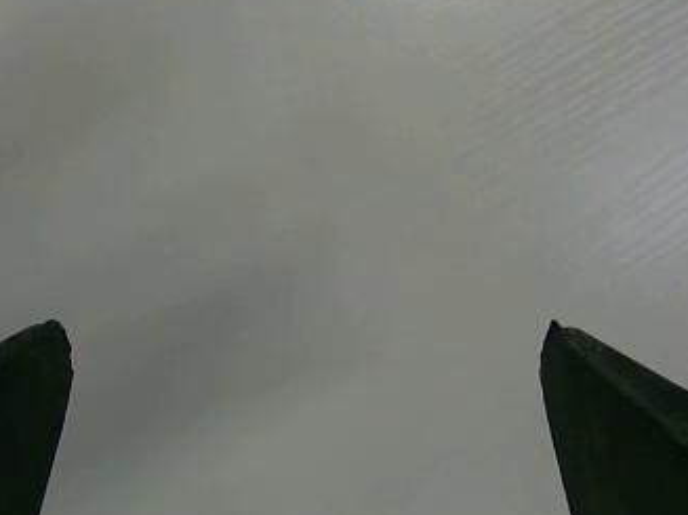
How far is the surface at x=150, y=173 from me, looking through this camera? (Unit: centimetres) Roughly is fine. Just the number. Answer: 29
How far is the surface at x=186, y=413 from me, looking through this camera? (Unit: centimetres) Roughly is fine. Just the number. Answer: 31
How far is the surface at x=333, y=392 from me, looking through this camera? (Unit: centimetres) Roughly is fine. Just the number. Answer: 32
How far is the surface at x=268, y=11 from me, looking through this camera? (Unit: centimetres) Roughly is fine. Just the number. Answer: 27
How far is the surface at x=120, y=259 from me, looking through this camera? (Unit: centimetres) Roughly is fine. Just the number. Answer: 29
